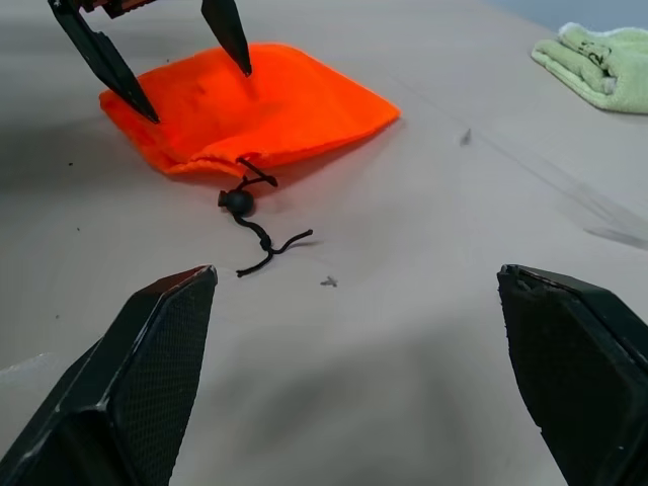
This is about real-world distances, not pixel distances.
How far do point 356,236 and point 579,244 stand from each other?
150 millimetres

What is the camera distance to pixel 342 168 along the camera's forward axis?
0.28 m

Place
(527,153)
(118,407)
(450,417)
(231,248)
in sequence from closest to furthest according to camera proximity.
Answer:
(118,407), (450,417), (231,248), (527,153)

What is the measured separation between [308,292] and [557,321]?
0.14m

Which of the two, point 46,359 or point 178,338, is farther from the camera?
point 46,359

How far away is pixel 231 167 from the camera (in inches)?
9.55

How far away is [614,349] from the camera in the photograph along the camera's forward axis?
6.2cm

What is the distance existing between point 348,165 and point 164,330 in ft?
0.77

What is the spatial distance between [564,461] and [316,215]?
7.50 inches

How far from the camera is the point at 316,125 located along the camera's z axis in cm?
29.2

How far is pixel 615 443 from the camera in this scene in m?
0.06

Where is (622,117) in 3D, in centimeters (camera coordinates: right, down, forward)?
(32.1, -13.3, 41.3)

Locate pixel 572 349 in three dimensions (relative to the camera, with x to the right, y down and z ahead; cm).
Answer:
(4.5, 1.9, 6.9)

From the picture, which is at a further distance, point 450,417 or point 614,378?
point 450,417

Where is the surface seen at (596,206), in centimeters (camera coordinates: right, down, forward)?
(20.6, -2.8, 29.0)

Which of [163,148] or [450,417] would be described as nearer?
[450,417]

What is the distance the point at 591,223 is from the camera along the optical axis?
275 mm

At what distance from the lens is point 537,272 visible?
0.289ft

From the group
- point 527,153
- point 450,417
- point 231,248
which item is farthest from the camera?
point 527,153

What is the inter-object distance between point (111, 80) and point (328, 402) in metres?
0.23

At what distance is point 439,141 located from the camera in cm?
32.9

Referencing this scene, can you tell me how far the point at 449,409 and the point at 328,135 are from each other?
0.20 meters

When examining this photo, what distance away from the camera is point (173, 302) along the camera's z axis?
0.08 meters
